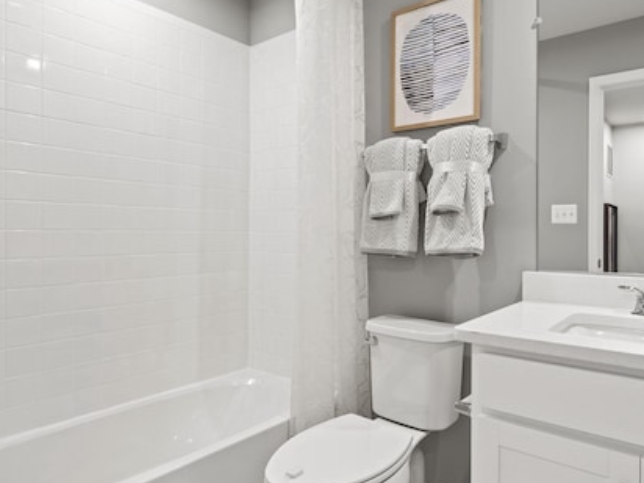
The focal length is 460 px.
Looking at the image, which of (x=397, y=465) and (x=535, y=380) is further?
(x=397, y=465)

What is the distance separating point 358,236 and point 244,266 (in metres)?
0.89

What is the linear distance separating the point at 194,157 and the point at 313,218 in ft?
2.88

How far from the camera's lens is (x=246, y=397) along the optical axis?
2.50 meters

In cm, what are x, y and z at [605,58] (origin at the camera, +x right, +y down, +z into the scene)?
(95, -62, 141)

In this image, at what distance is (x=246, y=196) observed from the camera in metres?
2.67

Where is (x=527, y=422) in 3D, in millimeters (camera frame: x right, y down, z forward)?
(501, 441, 1055)

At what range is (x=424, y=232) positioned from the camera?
6.05ft

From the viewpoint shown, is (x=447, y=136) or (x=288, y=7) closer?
(x=447, y=136)

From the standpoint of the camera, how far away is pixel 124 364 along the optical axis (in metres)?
2.21

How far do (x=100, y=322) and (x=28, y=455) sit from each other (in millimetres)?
524

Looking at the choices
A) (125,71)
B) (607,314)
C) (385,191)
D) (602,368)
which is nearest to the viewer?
(602,368)

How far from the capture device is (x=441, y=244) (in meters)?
1.68

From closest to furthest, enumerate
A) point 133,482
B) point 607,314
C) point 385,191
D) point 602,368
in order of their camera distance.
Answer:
point 602,368 < point 607,314 < point 133,482 < point 385,191

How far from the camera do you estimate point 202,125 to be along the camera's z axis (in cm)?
248

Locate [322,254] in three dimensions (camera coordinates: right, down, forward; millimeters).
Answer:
(15, 51, 1908)

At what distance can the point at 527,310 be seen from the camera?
4.58ft

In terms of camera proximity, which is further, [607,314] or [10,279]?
[10,279]

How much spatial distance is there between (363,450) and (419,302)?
67 cm

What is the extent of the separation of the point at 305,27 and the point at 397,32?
403 millimetres

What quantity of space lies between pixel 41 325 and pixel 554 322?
188 cm

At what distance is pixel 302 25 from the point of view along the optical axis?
1.91 meters

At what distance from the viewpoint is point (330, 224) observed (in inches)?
75.3
